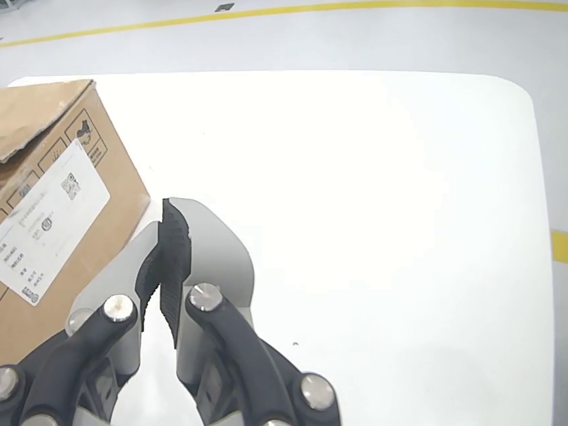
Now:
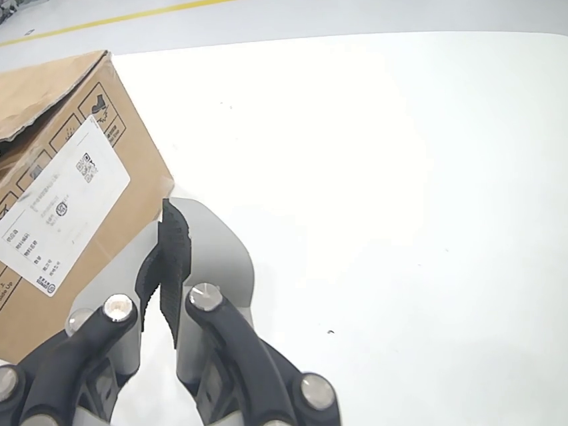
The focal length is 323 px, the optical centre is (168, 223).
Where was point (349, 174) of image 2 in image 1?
[310, 199]
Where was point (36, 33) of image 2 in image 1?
[4, 41]
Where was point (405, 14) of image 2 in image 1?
[361, 42]
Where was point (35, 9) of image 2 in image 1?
[4, 17]
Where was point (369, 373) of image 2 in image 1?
[329, 379]
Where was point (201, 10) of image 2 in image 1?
[171, 28]
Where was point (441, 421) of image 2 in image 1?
[390, 419]
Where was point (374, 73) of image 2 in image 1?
[332, 107]
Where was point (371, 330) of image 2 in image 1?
[331, 340]
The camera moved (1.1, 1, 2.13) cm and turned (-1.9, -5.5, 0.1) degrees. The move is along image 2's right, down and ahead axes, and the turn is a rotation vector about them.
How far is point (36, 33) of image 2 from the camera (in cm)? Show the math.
Match in image 1: (4, 41)
Lens distortion: too large to triangulate
Depth: about 329.6 cm
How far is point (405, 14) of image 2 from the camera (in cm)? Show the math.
Match in image 1: (361, 42)
Lens distortion: too large to triangulate
Depth: about 134.6 cm
